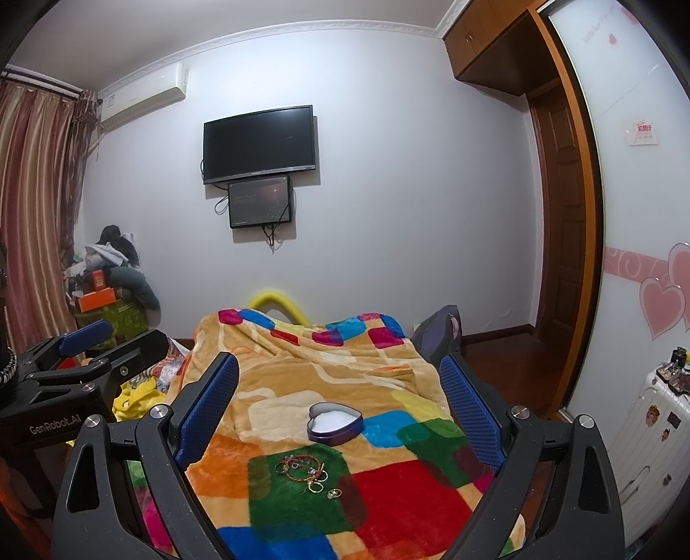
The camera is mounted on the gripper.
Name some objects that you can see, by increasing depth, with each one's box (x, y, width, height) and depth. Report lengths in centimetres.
- colorful blanket: [168, 310, 324, 250]; 27.5 cm
- heart-shaped box: [307, 402, 57, 45]; 38.5 cm
- yellow plastic bag: [113, 377, 53, 44]; 52.2 cm
- black television: [203, 106, 113, 78]; 142.1 cm
- dark backpack: [411, 305, 51, 65]; 151.7 cm

